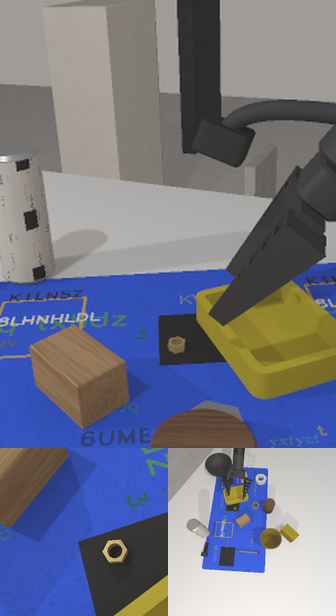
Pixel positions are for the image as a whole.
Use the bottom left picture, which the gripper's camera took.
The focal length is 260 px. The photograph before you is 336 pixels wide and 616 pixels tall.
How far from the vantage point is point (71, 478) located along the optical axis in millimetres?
182

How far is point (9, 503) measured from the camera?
167 mm

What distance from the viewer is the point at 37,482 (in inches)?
6.94

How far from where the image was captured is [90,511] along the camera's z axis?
0.172 m

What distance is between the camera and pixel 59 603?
0.528 ft

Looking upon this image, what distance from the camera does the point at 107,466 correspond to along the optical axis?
178 millimetres
